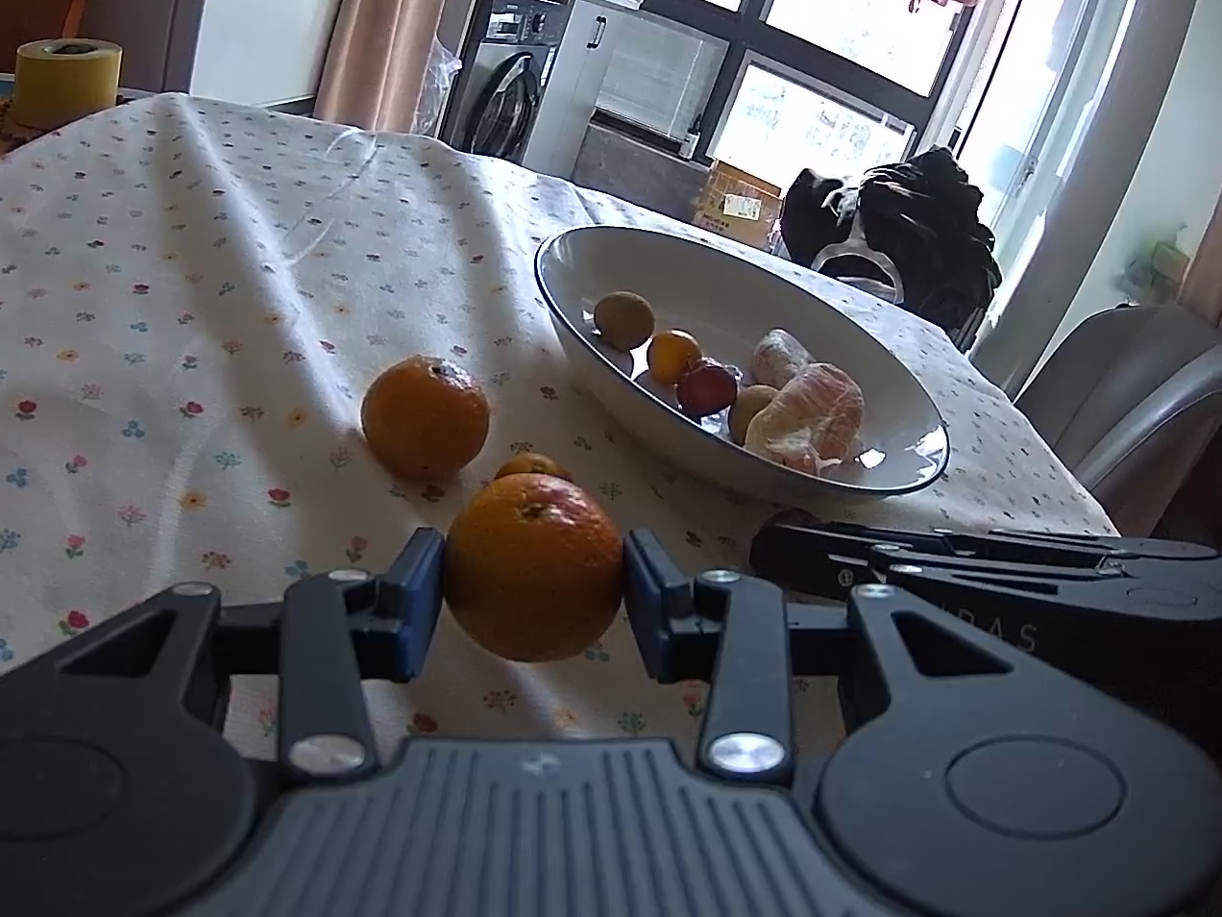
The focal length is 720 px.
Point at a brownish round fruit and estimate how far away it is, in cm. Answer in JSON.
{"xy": [531, 556], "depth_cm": 12.8}
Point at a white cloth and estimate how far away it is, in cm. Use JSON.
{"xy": [83, 386], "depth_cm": 19.9}
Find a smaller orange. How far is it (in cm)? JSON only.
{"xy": [675, 352], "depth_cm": 30.5}
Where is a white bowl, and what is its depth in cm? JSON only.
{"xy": [701, 291], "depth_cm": 38.0}
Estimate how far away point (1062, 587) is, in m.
0.117
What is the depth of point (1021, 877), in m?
0.036
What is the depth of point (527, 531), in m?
0.131
